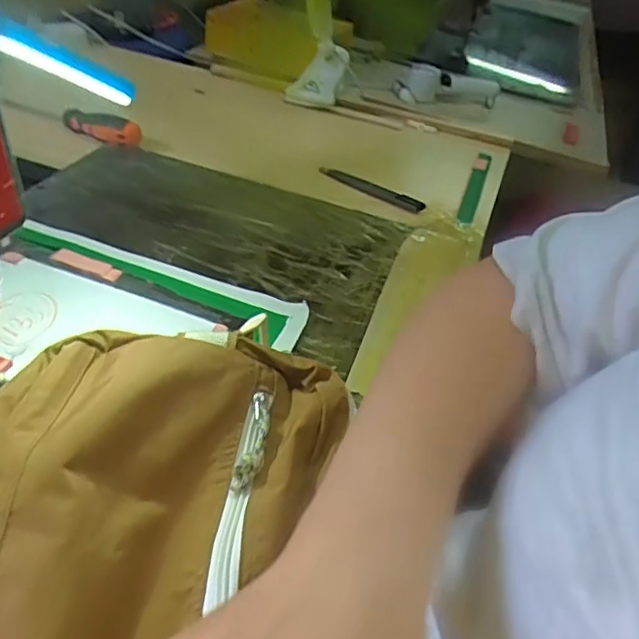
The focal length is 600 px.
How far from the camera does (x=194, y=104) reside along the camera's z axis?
39.16 inches

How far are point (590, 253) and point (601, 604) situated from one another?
0.493 feet

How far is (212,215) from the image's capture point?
63.6 cm

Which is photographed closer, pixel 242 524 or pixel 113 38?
pixel 242 524

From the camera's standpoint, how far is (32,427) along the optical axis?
0.302 metres

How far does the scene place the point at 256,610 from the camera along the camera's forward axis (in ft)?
0.572

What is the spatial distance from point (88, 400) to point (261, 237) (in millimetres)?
326

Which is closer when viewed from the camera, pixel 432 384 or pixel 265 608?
pixel 265 608

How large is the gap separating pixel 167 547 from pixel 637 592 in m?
0.214

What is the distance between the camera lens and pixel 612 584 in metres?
0.178

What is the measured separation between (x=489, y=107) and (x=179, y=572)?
1371mm

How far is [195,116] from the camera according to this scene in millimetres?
968

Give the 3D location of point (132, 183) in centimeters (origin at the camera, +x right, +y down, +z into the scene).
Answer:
(-20.6, -15.0, 65.9)

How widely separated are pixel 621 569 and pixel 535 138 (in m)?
1.571

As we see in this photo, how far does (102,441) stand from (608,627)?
0.760ft

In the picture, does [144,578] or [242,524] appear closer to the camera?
[144,578]

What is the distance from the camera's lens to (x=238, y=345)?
385 mm

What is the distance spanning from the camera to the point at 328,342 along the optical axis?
486 millimetres

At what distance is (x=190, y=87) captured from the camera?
1.041 meters

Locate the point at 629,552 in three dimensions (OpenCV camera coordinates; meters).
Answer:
(0.094, 0.071, 0.180)

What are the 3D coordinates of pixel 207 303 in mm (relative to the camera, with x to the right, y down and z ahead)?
(-96, -14, 514)

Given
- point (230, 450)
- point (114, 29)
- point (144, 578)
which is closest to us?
point (144, 578)

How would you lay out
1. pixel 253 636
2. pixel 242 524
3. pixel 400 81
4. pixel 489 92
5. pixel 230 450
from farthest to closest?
pixel 400 81
pixel 489 92
pixel 230 450
pixel 242 524
pixel 253 636
